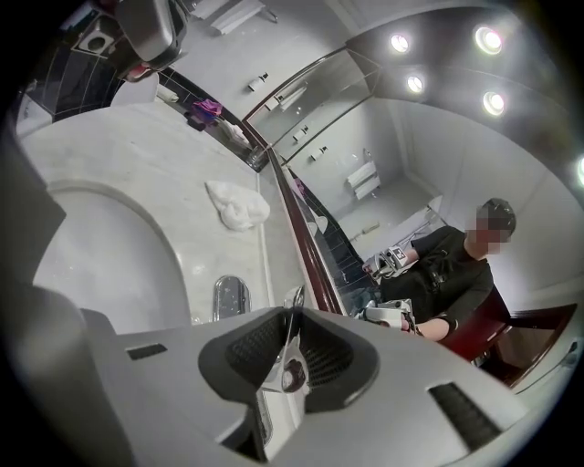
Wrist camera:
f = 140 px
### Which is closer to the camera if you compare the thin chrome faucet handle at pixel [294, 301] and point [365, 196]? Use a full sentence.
Comparing the thin chrome faucet handle at pixel [294, 301] with point [365, 196], the nearer to the camera is the thin chrome faucet handle at pixel [294, 301].

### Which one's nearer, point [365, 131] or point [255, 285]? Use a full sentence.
From the camera's viewpoint, the closer of point [365, 131] and point [255, 285] is point [255, 285].

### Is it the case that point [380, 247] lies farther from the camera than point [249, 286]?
Yes.

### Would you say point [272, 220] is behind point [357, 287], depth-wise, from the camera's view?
No.

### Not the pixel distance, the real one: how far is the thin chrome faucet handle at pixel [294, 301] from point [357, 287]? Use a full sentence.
The vector from the thin chrome faucet handle at pixel [294, 301] to point [357, 287] has a length of 234.5 centimeters.

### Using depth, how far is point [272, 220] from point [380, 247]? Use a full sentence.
The distance separating point [272, 220] and point [380, 247] is roughly 177.7 centimeters.

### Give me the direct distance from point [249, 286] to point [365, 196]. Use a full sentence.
distance from point [249, 286] to point [365, 196] is roughly 182.0 centimeters

